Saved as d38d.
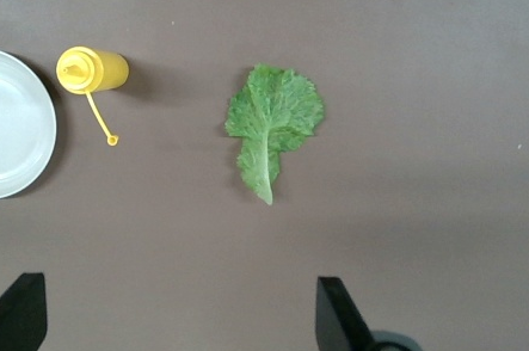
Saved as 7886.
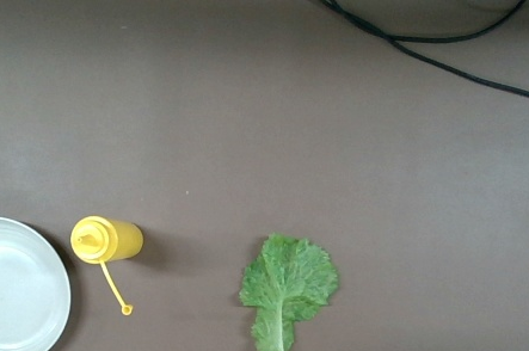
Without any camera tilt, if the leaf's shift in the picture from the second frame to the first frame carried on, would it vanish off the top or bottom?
Top.
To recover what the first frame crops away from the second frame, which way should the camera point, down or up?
Up.
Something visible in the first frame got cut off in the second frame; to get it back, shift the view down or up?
Down.
